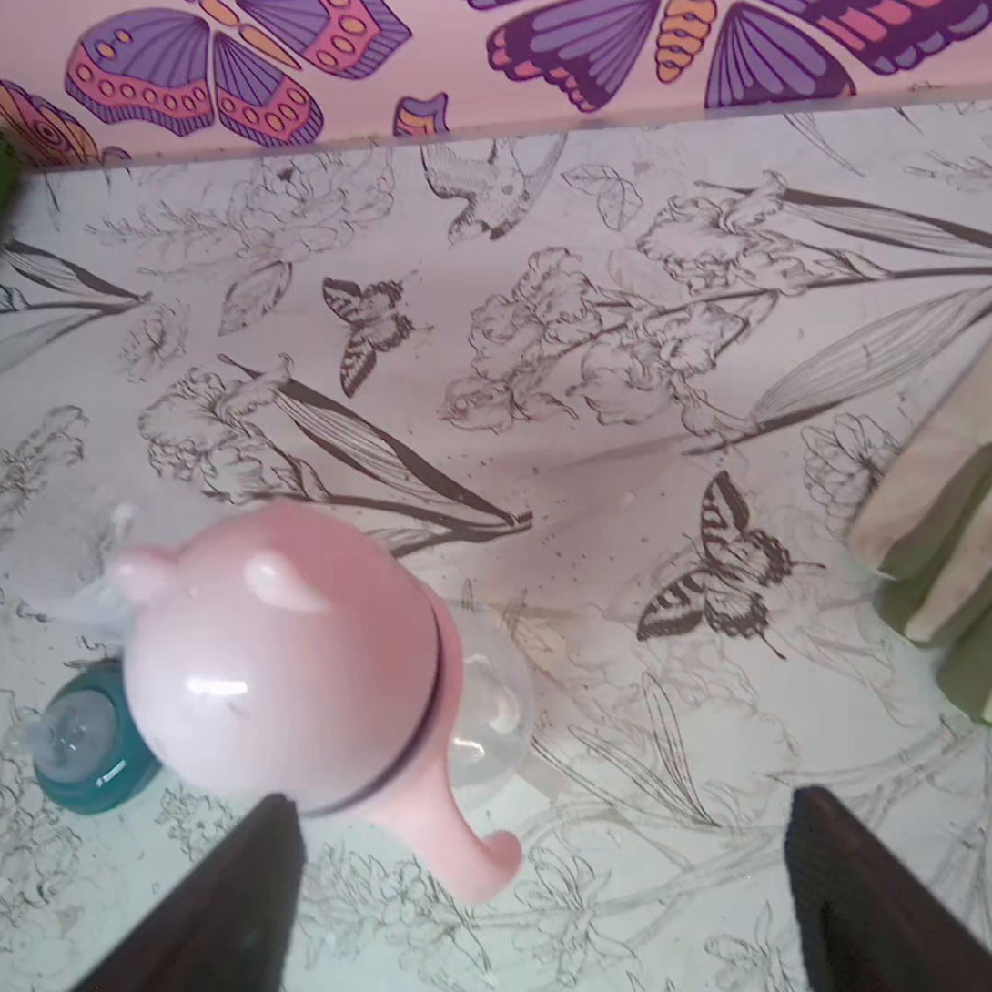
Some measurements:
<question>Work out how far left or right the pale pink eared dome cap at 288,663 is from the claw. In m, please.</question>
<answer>left: 0.056</answer>
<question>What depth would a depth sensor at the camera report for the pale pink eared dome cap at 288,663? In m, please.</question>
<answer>0.134</answer>
